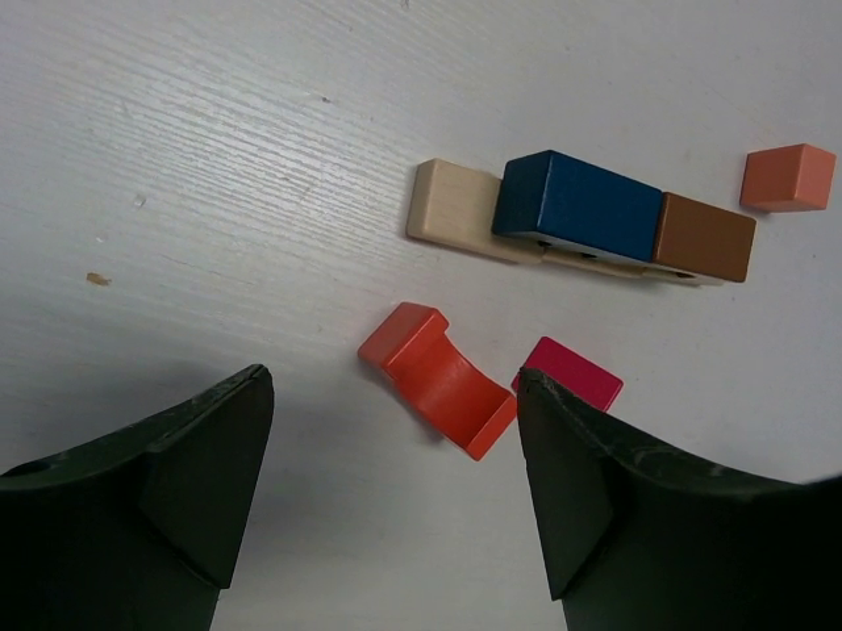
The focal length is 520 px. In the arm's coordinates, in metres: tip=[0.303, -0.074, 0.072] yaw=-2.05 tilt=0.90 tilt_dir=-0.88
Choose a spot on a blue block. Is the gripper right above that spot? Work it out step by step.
Blue block: pixel (559, 200)
Where the gripper would land: (330, 351)
Offset right in the image: about 0.071 m
Offset up in the image: about 0.057 m
Image right, in the arm's axes = (cos(yaw), sin(yaw)) = (cos(-2.05), sin(-2.05)) = (-0.461, -0.887)
Image up, in the arm's axes = (-sin(yaw), cos(yaw)) = (0.887, -0.461)
Move = offset right * image right + offset up * image up = 0.071 * (-0.461, -0.887) + 0.057 * (0.887, -0.461) = (0.018, -0.089) m
Goal = tip + move = (0.303, -0.074) + (0.018, -0.089) = (0.321, -0.163) m
Length of the move = sqrt(0.018^2 + (-0.089)^2) = 0.091 m
Lined up (within 0.02 m)? 0.091 >= 0.02, so no
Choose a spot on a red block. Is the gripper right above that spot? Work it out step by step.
Red block: pixel (580, 375)
Where the gripper would land: (330, 351)
Offset right in the image: about 0.112 m
Offset up in the image: about -0.015 m
Image right, in the arm's axes = (cos(yaw), sin(yaw)) = (cos(-2.05), sin(-2.05)) = (-0.461, -0.887)
Image up, in the arm's axes = (-sin(yaw), cos(yaw)) = (0.887, -0.461)
Move = offset right * image right + offset up * image up = 0.112 * (-0.461, -0.887) + (-0.015) * (0.887, -0.461) = (-0.065, -0.092) m
Goal = tip + move = (0.303, -0.074) + (-0.065, -0.092) = (0.238, -0.166) m
Length of the move = sqrt((-0.065)^2 + (-0.092)^2) = 0.113 m
Lined up (within 0.02 m)? 0.113 >= 0.02, so no
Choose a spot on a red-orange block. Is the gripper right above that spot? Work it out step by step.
Red-orange block: pixel (461, 401)
Where the gripper would land: (330, 351)
Offset right in the image: about 0.049 m
Offset up in the image: about -0.021 m
Image right, in the arm's axes = (cos(yaw), sin(yaw)) = (cos(-2.05), sin(-2.05)) = (-0.461, -0.887)
Image up, in the arm's axes = (-sin(yaw), cos(yaw)) = (0.887, -0.461)
Move = offset right * image right + offset up * image up = 0.049 * (-0.461, -0.887) + (-0.021) * (0.887, -0.461) = (-0.041, -0.034) m
Goal = tip + move = (0.303, -0.074) + (-0.041, -0.034) = (0.262, -0.108) m
Length of the move = sqrt((-0.041)^2 + (-0.034)^2) = 0.053 m
Lined up (within 0.02 m)? 0.053 >= 0.02, so no
